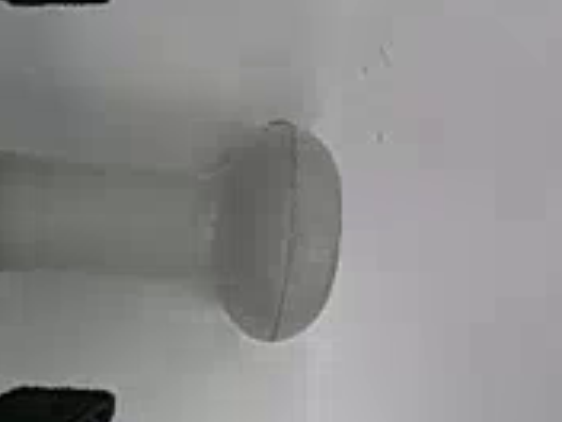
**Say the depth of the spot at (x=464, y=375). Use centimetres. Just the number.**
33.9

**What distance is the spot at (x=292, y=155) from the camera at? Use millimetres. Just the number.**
191

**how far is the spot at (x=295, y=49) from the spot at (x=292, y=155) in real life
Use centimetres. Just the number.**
9.5

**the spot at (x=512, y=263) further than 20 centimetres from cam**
Yes.

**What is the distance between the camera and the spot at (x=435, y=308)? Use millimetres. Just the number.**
325

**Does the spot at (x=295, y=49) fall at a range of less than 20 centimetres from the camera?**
No.

